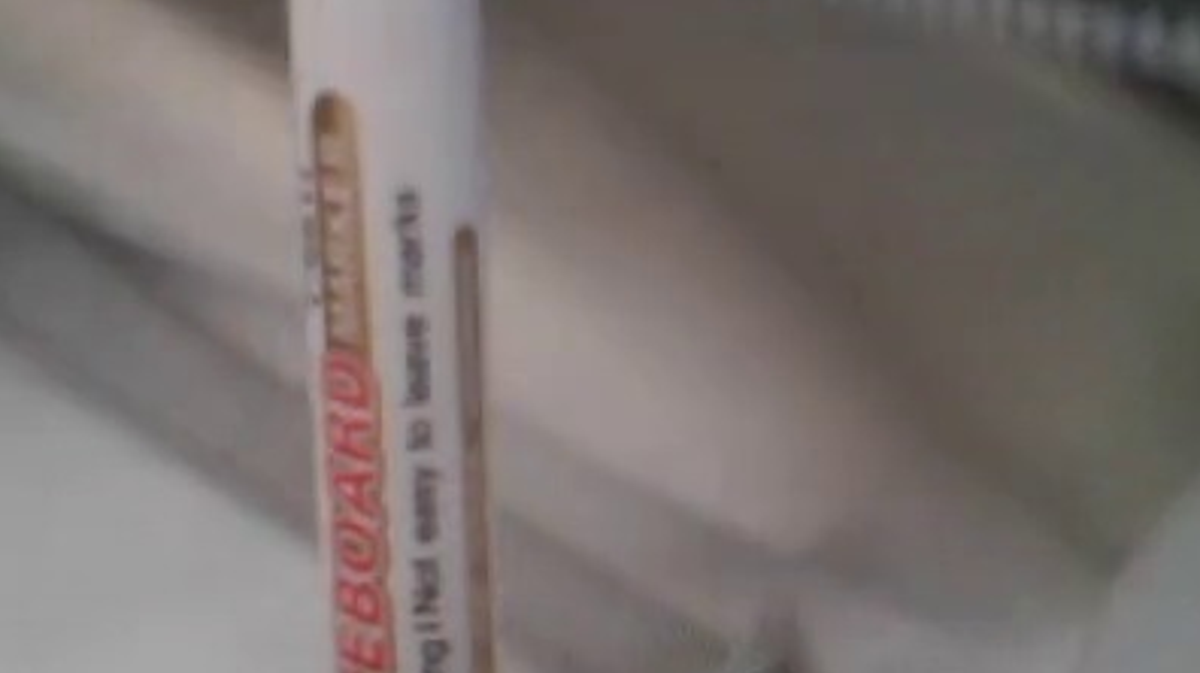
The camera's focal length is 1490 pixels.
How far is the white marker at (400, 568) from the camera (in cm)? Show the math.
True span ≈ 1.1 cm
Endpoints: (328, 572), (488, 564)
Span in the image = √((488 - 328)² + (572 - 564)²) = 160 px
Distance = focal length × true span / span in the image = 1490 × 1.1 / 160 = 10.2 cm
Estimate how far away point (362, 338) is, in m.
0.10
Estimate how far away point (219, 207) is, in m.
0.20
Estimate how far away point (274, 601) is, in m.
0.24
